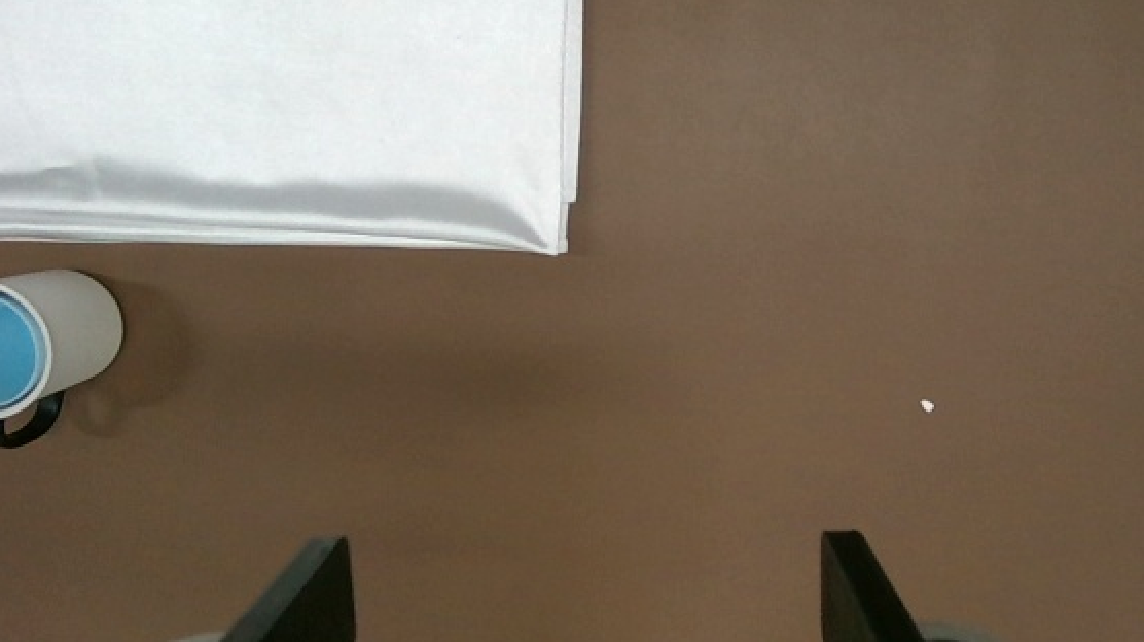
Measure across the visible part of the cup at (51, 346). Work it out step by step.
True size: about 11.1 cm
Edges: (51, 272), (51, 426)
Size in the image = 426 - 272 = 154 px
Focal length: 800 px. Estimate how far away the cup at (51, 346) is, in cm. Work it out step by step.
Distance from the camera = focal length * true size / size in the image = 800 * 11.1 / 154 = 57.7 cm
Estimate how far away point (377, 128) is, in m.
0.586
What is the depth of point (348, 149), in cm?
58.7
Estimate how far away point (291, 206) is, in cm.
58.9
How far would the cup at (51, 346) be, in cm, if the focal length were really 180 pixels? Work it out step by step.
Distance from the camera = focal length * true size / size in the image = 180 * 11.1 / 154 = 13.0 cm
